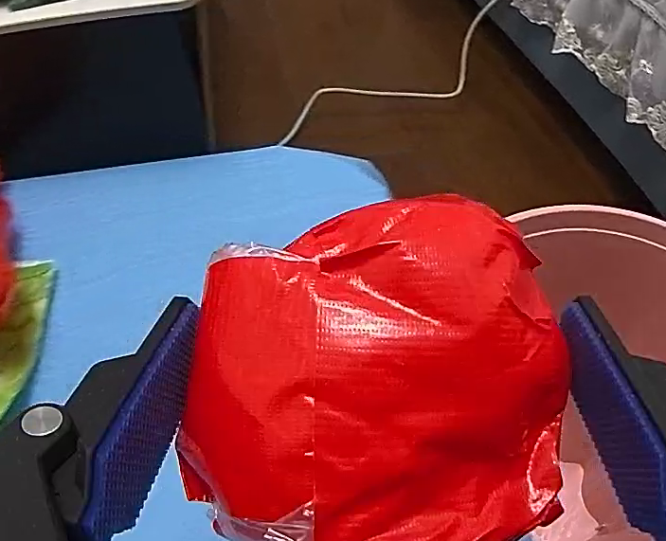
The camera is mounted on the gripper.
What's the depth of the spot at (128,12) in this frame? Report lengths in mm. 253 mm
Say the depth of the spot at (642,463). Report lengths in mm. 72 mm
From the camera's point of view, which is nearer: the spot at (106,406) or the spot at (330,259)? the spot at (106,406)
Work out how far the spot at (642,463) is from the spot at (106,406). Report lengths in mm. 78 mm
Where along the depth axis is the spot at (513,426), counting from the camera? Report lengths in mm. 95 mm
